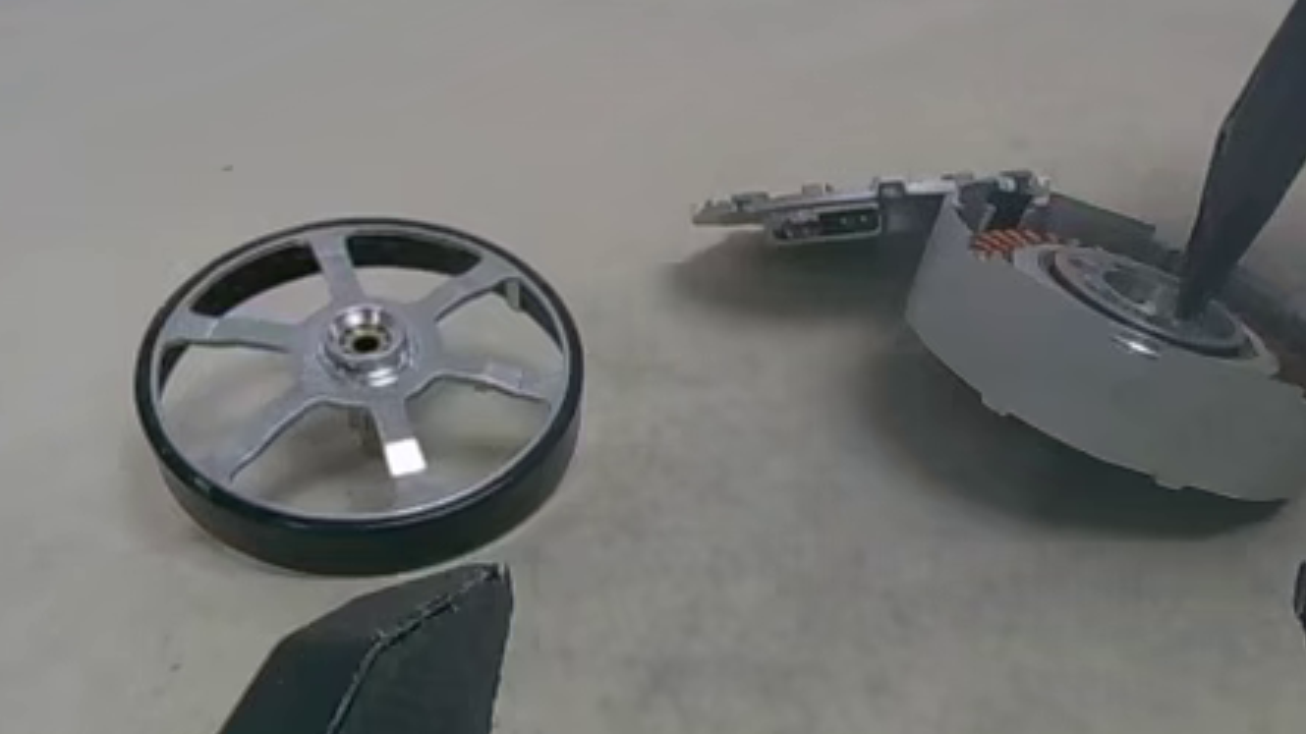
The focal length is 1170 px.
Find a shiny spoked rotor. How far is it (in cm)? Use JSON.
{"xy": [372, 346], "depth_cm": 22.4}
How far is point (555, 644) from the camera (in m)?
0.199
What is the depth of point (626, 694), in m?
0.190
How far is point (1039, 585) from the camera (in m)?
0.210
